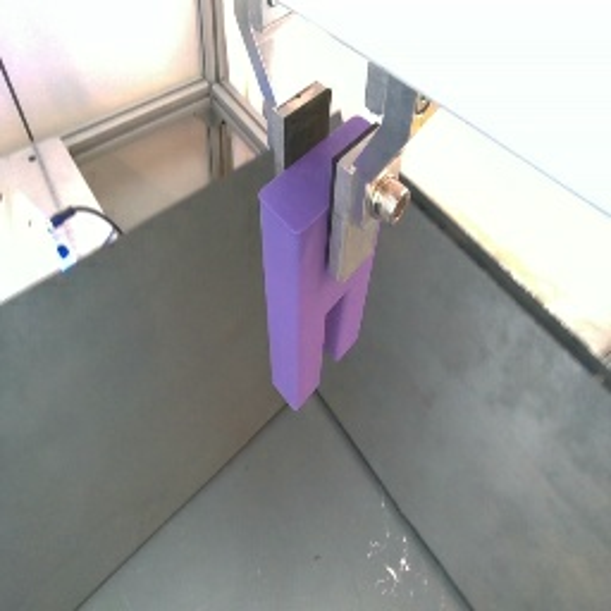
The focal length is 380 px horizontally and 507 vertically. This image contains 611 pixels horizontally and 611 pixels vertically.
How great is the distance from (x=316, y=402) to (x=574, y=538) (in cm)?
26.6

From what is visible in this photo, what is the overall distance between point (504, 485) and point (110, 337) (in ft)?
1.252

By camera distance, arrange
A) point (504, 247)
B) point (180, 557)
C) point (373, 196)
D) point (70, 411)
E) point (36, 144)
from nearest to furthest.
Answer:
point (373, 196) < point (70, 411) < point (180, 557) < point (504, 247) < point (36, 144)

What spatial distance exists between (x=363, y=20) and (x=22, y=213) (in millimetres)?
470

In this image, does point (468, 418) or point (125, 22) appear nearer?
point (468, 418)

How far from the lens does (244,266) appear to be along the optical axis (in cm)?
39.9

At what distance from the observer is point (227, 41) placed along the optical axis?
0.754 m

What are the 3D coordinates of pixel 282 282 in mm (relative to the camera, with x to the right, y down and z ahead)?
(-6, -8, 149)

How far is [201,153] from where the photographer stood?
787mm

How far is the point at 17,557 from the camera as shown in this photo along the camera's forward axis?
1.002 feet

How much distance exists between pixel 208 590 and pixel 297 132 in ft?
1.130

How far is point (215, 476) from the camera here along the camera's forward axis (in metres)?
0.406

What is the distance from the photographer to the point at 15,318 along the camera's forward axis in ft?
0.953

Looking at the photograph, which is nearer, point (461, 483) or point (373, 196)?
point (373, 196)

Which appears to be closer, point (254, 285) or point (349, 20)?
point (349, 20)

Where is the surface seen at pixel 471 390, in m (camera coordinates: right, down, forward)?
(0.174, 0.062, 0.374)

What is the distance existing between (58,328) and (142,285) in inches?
2.81

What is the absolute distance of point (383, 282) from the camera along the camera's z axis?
42.4 centimetres

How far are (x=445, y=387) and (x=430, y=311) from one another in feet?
0.201

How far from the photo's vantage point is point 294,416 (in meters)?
0.447

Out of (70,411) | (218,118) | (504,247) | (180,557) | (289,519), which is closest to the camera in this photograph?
(70,411)

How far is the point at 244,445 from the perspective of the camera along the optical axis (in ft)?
1.393

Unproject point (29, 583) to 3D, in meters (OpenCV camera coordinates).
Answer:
(-0.226, 0.174, 0.312)
